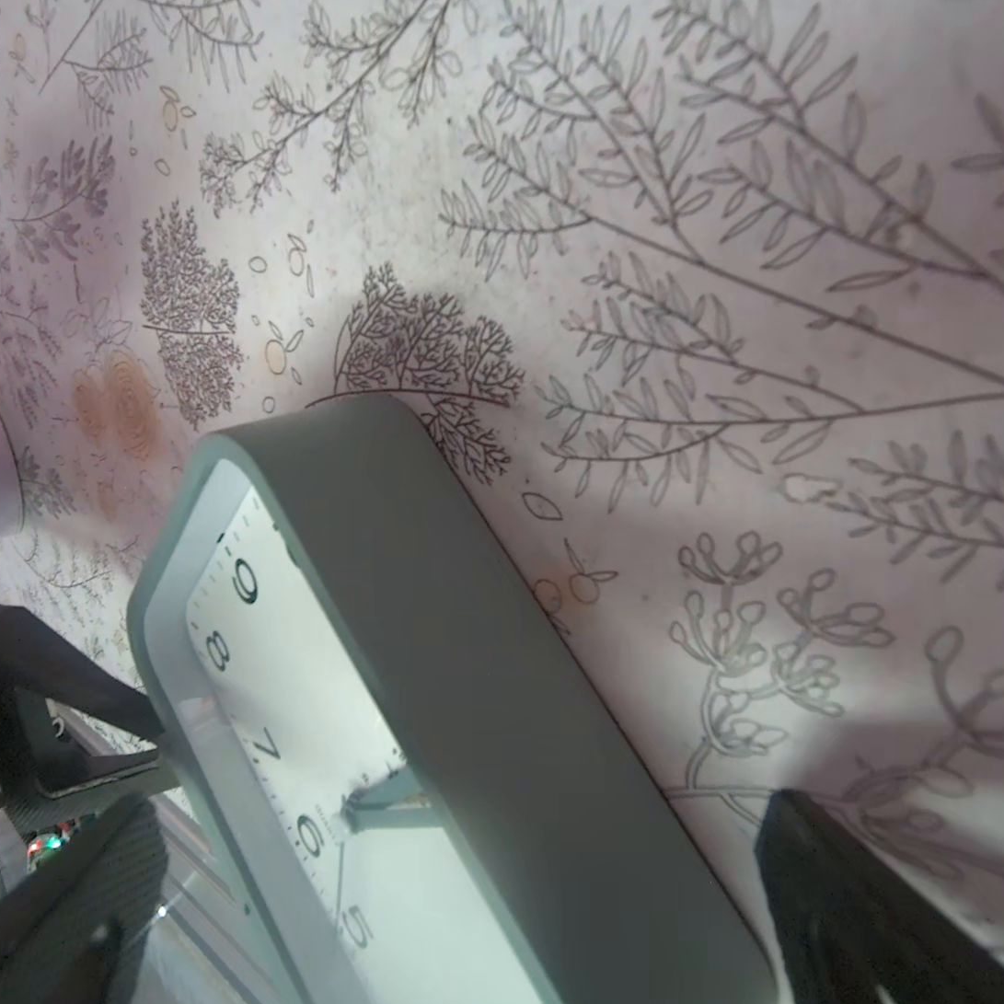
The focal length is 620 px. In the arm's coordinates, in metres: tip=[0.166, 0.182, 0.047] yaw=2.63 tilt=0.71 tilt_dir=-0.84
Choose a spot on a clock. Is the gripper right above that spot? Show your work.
Clock: at (592, 938)
Going straight down, the gripper lands at: (488, 811)
Error right in the image ≈ 0.017 m
Error up in the image ≈ -0.016 m
Image right, in the arm's axes = (cos(yaw), sin(yaw)) = (cos(2.63), sin(2.63)) = (-0.872, 0.490)
Image up, in the arm's axes = (-sin(yaw), cos(yaw)) = (-0.490, -0.872)
Move = error right × image right + error up × image up = 0.017 × (-0.872, 0.490) + (-0.016) × (-0.490, -0.872) = (-0.007, 0.022) m
Target = tip + move = (0.166, 0.182) + (-0.007, 0.022) = (0.159, 0.204) m
Length of the move = √((-0.007)² + 0.022²) = 0.023 m
Lined up (within 0.02 m)? 0.023 ≥ 0.02, so no
